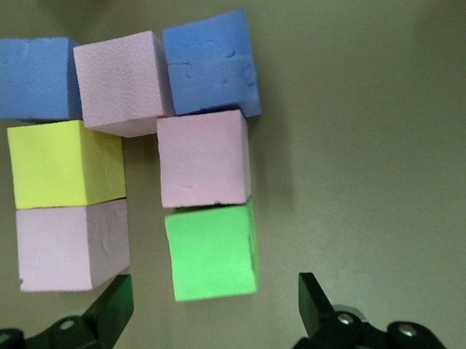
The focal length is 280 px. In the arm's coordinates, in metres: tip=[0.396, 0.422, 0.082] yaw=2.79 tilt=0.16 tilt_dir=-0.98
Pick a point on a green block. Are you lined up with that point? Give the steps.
Green block: pixel (212, 241)
Where the gripper would land: (224, 261)
Offset right in the image ≈ -0.008 m
Offset up in the image ≈ 0.014 m
Image right, in the arm's axes = (cos(yaw), sin(yaw)) = (cos(2.79), sin(2.79)) = (-0.939, 0.344)
Image up, in the arm's axes = (-sin(yaw), cos(yaw)) = (-0.344, -0.939)
Move = offset right × image right + offset up × image up = -0.008 × (-0.939, 0.344) + 0.014 × (-0.344, -0.939) = (0.003, -0.016) m
New position = tip + move = (0.396, 0.422) + (0.003, -0.016) = (0.399, 0.406) m
Distance to move = √(0.003² + (-0.016)²) = 0.016 m
Lined up (within 0.02 m)? 0.016 < 0.02, so yes
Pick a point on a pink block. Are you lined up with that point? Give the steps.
Pink block: pixel (202, 148)
Where the gripper would land: (224, 261)
Offset right in the image ≈ -0.015 m
Offset up in the image ≈ 0.078 m
Image right, in the arm's axes = (cos(yaw), sin(yaw)) = (cos(2.79), sin(2.79)) = (-0.939, 0.344)
Image up, in the arm's axes = (-sin(yaw), cos(yaw)) = (-0.344, -0.939)
Move = offset right × image right + offset up × image up = -0.015 × (-0.939, 0.344) + 0.078 × (-0.344, -0.939) = (-0.013, -0.078) m
New position = tip + move = (0.396, 0.422) + (-0.013, -0.078) = (0.383, 0.344) m
Distance to move = √((-0.013)² + (-0.078)²) = 0.079 m
Lined up (within 0.02 m)? 0.079 ≥ 0.02, so no
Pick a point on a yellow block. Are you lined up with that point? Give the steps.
Yellow block: pixel (67, 163)
Where the gripper would land: (224, 261)
Offset right in the image ≈ -0.118 m
Offset up in the image ≈ 0.069 m
Image right, in the arm's axes = (cos(yaw), sin(yaw)) = (cos(2.79), sin(2.79)) = (-0.939, 0.344)
Image up, in the arm's axes = (-sin(yaw), cos(yaw)) = (-0.344, -0.939)
Move = offset right × image right + offset up × image up = -0.118 × (-0.939, 0.344) + 0.069 × (-0.344, -0.939) = (0.087, -0.105) m
New position = tip + move = (0.396, 0.422) + (0.087, -0.105) = (0.483, 0.317) m
Distance to move = √(0.087² + (-0.105)²) = 0.136 m
Lined up (within 0.02 m)? 0.136 ≥ 0.02, so no
